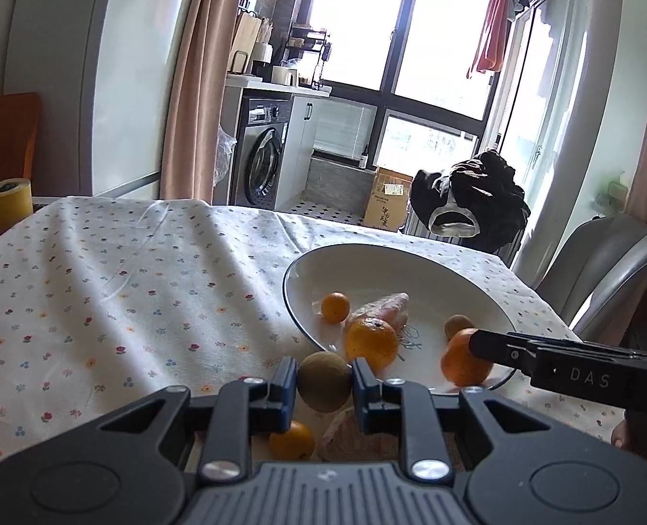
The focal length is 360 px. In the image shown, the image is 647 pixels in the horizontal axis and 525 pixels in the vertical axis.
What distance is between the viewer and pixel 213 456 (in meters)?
0.060

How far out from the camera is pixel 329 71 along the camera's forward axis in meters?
2.592

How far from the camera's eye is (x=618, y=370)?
10.9cm

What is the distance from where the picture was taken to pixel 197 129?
1.125 meters

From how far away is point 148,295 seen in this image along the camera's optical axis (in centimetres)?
28.0

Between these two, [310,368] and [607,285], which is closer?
[310,368]

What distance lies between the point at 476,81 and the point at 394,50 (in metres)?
0.668

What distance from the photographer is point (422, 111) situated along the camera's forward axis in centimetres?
250.8

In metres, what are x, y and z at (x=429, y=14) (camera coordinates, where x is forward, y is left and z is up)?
(2.147, -0.799, 1.907)

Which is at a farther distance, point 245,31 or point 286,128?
point 286,128

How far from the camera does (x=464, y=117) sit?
2421 mm

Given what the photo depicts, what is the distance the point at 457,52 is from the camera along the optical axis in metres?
2.211

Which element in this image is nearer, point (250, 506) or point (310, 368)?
point (250, 506)

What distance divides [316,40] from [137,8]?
2056mm

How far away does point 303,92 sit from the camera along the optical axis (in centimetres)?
205.9

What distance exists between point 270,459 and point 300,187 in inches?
105.64

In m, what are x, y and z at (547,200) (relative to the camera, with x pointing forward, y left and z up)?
(1.111, -0.821, 0.238)

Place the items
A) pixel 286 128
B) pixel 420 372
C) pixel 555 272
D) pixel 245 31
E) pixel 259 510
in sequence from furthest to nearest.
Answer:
pixel 286 128
pixel 245 31
pixel 555 272
pixel 420 372
pixel 259 510

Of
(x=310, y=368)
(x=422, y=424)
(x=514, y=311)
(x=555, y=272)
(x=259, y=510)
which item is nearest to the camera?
(x=259, y=510)

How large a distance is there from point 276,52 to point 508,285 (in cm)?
269.2

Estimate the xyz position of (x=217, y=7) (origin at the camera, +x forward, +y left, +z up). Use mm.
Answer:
(934, 355, 863)

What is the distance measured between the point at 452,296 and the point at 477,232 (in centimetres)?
90.3

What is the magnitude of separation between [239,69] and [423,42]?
1567mm
